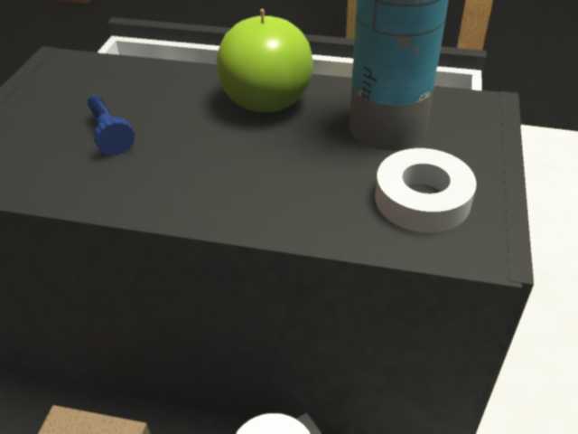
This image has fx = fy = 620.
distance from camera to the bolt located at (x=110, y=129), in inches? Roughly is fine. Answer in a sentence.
The bolt located at (x=110, y=129) has a depth from the camera of 18 inches.
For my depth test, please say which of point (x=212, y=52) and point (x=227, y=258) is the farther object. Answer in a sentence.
Measured from the camera, the farther of point (x=212, y=52) and point (x=227, y=258) is point (x=212, y=52).
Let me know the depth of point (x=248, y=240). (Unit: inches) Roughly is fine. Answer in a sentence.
The picture puts point (x=248, y=240) at a depth of 16 inches.
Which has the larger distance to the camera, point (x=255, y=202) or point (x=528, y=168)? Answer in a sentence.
Of the pair point (x=255, y=202) and point (x=528, y=168), the one farther out is point (x=528, y=168).
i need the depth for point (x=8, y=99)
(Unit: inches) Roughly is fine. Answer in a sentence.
The picture puts point (x=8, y=99) at a depth of 21 inches.
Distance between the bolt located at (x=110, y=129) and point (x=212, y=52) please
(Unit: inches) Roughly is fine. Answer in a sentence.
Measured point to point, the bolt located at (x=110, y=129) and point (x=212, y=52) are 9 inches apart.
